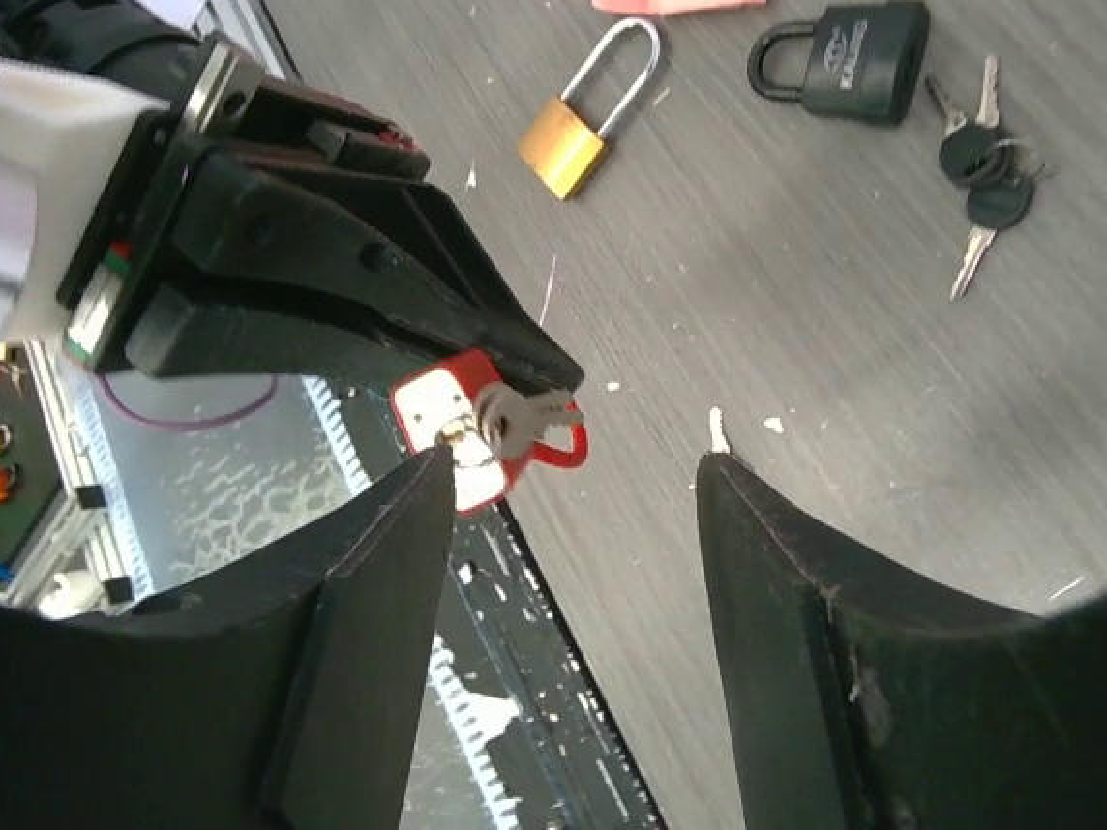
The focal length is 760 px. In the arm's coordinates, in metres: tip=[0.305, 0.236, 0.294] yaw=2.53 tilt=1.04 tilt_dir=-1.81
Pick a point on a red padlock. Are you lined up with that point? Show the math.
Red padlock: pixel (434, 403)
Spot straight below the gripper: (875, 437)
Error right in the picture ~ -0.039 m
Error up in the picture ~ 0.013 m
Picture right, in the arm's axes = (cos(yaw), sin(yaw)) = (cos(2.53), sin(2.53)) = (-0.819, 0.574)
Picture up, in the arm's axes = (-sin(yaw), cos(yaw)) = (-0.574, -0.819)
Move = error right * picture right + error up * picture up = -0.039 * (-0.819, 0.574) + 0.013 * (-0.574, -0.819) = (0.024, -0.033) m
New position = tip + move = (0.305, 0.236) + (0.024, -0.033) = (0.329, 0.203) m
Distance to move = sqrt(0.024**2 + (-0.033)**2) = 0.041 m
Lined up (within 0.02 m)? 0.041 >= 0.02, so no
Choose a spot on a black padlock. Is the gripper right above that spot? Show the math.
Black padlock: pixel (864, 60)
Spot straight below the gripper: (875, 437)
Error right in the picture ~ 0.007 m
Error up in the picture ~ 0.182 m
Picture right, in the arm's axes = (cos(yaw), sin(yaw)) = (cos(2.53), sin(2.53)) = (-0.819, 0.574)
Picture up, in the arm's axes = (-sin(yaw), cos(yaw)) = (-0.574, -0.819)
Move = error right * picture right + error up * picture up = 0.007 * (-0.819, 0.574) + 0.182 * (-0.574, -0.819) = (-0.110, -0.145) m
New position = tip + move = (0.305, 0.236) + (-0.110, -0.145) = (0.195, 0.091) m
Distance to move = sqrt((-0.110)**2 + (-0.145)**2) = 0.182 m
Lined up (within 0.02 m)? 0.182 >= 0.02, so no
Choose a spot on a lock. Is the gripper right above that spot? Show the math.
Lock: pixel (564, 151)
Spot straight below the gripper: (875, 437)
Error right in the picture ~ -0.179 m
Error up in the picture ~ 0.177 m
Picture right, in the arm's axes = (cos(yaw), sin(yaw)) = (cos(2.53), sin(2.53)) = (-0.819, 0.574)
Picture up, in the arm's axes = (-sin(yaw), cos(yaw)) = (-0.574, -0.819)
Move = error right * picture right + error up * picture up = -0.179 * (-0.819, 0.574) + 0.177 * (-0.574, -0.819) = (0.045, -0.248) m
New position = tip + move = (0.305, 0.236) + (0.045, -0.248) = (0.350, -0.012) m
Distance to move = sqrt(0.045**2 + (-0.248)**2) = 0.252 m
Lined up (within 0.02 m)? 0.252 >= 0.02, so no
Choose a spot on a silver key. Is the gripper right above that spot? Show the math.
Silver key: pixel (980, 238)
Spot straight below the gripper: (875, 437)
Error right in the picture ~ 0.052 m
Error up in the picture ~ 0.095 m
Picture right, in the arm's axes = (cos(yaw), sin(yaw)) = (cos(2.53), sin(2.53)) = (-0.819, 0.574)
Picture up, in the arm's axes = (-sin(yaw), cos(yaw)) = (-0.574, -0.819)
Move = error right * picture right + error up * picture up = 0.052 * (-0.819, 0.574) + 0.095 * (-0.574, -0.819) = (-0.097, -0.048) m
New position = tip + move = (0.305, 0.236) + (-0.097, -0.048) = (0.208, 0.188) m
Distance to move = sqrt((-0.097)**2 + (-0.048)**2) = 0.108 m
Lined up (within 0.02 m)? 0.108 >= 0.02, so no
